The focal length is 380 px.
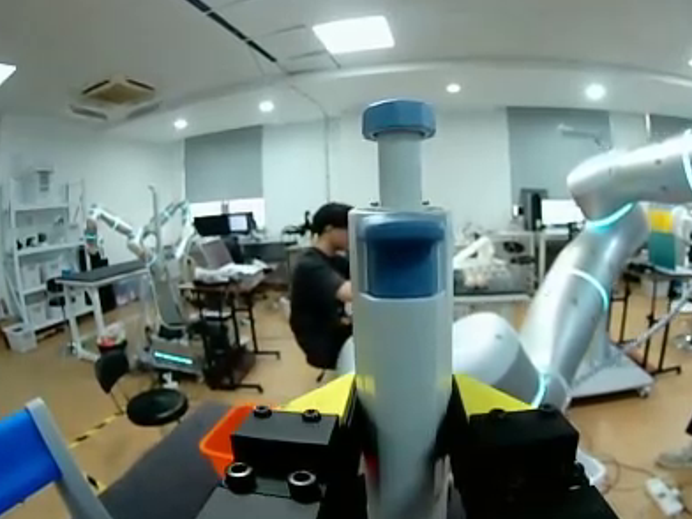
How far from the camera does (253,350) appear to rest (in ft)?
9.930

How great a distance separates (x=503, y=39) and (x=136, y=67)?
342.0 centimetres

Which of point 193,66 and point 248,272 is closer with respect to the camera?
point 248,272

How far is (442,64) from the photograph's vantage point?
129.24 inches

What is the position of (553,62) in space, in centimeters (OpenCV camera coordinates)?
(204.9, -200.5, 299.6)

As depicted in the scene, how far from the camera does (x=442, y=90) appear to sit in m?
4.083

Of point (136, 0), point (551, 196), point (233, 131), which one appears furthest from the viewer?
point (233, 131)

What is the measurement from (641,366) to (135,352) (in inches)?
150.13

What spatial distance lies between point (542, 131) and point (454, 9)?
122.18 inches

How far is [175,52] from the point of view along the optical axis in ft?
8.770

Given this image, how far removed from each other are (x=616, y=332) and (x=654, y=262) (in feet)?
3.423

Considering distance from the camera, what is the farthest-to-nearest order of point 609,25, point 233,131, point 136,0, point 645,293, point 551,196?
point 233,131, point 551,196, point 645,293, point 609,25, point 136,0

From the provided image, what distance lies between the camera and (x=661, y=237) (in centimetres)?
179.8

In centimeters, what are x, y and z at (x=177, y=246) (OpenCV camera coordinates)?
(-146.4, -9.5, 301.6)

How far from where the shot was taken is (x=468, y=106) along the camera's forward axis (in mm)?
4743

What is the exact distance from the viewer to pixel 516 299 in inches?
62.16

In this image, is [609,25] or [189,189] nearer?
[609,25]

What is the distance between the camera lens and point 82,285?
8.246 ft

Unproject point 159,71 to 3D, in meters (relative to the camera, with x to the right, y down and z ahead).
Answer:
(-1.905, -1.777, 3.030)

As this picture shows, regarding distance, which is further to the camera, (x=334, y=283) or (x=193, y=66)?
(x=193, y=66)

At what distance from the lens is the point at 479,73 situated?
135.58 inches

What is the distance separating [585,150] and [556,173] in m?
0.603

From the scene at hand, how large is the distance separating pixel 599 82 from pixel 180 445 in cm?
480.9
